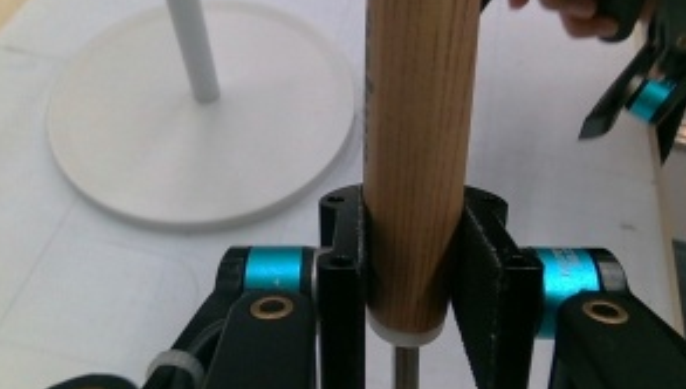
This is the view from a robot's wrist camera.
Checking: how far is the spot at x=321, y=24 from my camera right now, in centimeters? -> 42.1 cm
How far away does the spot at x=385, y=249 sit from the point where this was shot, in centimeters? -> 9.5 cm
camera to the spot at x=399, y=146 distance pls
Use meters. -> 0.087 m
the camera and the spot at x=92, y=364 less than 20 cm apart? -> nope
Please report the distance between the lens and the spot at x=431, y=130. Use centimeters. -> 8.5 cm
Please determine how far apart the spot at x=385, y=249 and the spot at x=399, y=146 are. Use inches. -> 0.8 in
